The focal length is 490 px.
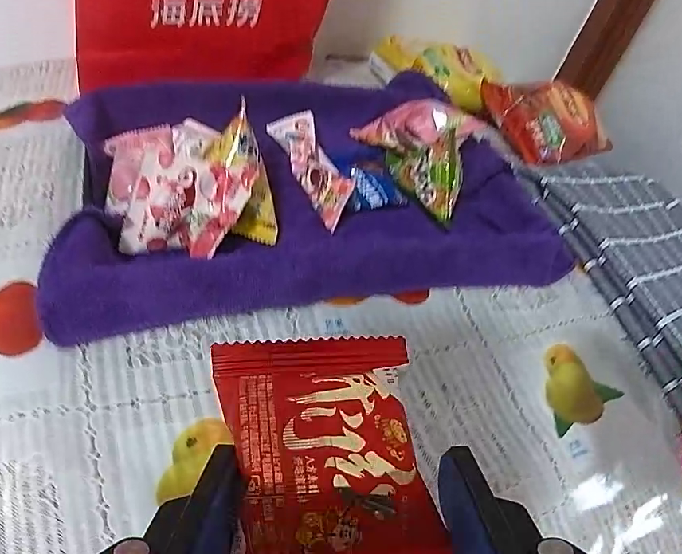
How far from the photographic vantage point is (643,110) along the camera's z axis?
0.63m

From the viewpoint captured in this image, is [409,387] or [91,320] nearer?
[91,320]

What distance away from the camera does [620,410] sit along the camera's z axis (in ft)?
1.02

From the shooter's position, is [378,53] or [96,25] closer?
[96,25]

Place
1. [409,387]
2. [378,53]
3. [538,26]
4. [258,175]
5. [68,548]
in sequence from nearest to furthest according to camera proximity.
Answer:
1. [68,548]
2. [409,387]
3. [258,175]
4. [378,53]
5. [538,26]

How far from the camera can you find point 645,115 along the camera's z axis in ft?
2.05

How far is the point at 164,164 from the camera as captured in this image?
0.30 m

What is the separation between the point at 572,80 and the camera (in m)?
0.70

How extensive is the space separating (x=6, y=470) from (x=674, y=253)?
0.62 metres

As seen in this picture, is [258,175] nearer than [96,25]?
Yes

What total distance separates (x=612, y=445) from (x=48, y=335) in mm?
362

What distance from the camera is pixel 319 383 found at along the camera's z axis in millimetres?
124

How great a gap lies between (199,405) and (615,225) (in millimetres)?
413

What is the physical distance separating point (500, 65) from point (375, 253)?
0.54 meters

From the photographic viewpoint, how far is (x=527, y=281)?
37.0cm

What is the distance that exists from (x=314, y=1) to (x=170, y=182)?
0.778 feet

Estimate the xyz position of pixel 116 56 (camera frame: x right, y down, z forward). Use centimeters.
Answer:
(-19.8, -20.3, 37.6)

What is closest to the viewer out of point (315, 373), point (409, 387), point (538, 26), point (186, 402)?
point (315, 373)

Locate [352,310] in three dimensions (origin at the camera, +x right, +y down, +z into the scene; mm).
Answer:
(7, 21, 308)

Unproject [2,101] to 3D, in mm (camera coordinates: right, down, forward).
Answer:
(-326, -182, 374)

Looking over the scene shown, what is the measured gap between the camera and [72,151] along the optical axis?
1.130 feet

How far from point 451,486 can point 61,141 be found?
1.283 feet

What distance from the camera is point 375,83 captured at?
1.795ft
